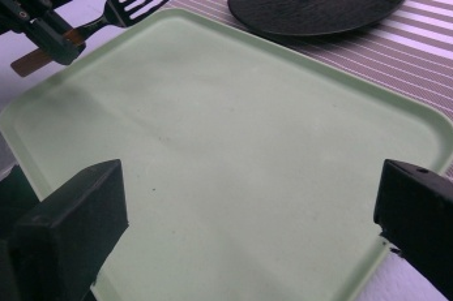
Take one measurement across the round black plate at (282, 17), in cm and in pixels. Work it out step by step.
Actual size: about 15.2 cm
Opposite edges: (238, 18), (381, 18)
Size in pixels = 381 - 238 = 143 px
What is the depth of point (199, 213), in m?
0.21
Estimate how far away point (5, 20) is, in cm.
22.3
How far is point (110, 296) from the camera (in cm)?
18.3
